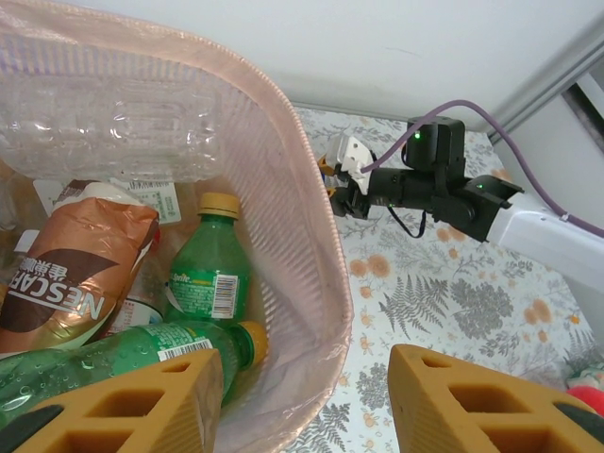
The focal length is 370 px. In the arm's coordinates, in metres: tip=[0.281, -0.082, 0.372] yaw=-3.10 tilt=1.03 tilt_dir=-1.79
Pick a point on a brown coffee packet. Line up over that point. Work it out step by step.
Brown coffee packet: at (66, 283)
Where the gripper would land: (171, 427)
Offset right in the image ≈ -0.085 m
Offset up in the image ≈ 0.058 m
Image right, in the arm's axes = (cos(yaw), sin(yaw)) = (cos(-3.10), sin(-3.10)) = (-0.999, -0.042)
Image up, in the arm's axes = (-sin(yaw), cos(yaw)) = (0.042, -0.999)
Move = offset right * image right + offset up * image up = -0.085 * (-0.999, -0.042) + 0.058 * (0.042, -0.999) = (0.087, -0.054) m
Target = tip + move = (0.281, -0.082) + (0.087, -0.054) = (0.368, -0.136) m
Length of the move = sqrt(0.087^2 + (-0.054)^2) = 0.102 m
Lined up before the move (within 0.02 m)? 0.102 >= 0.02, so no
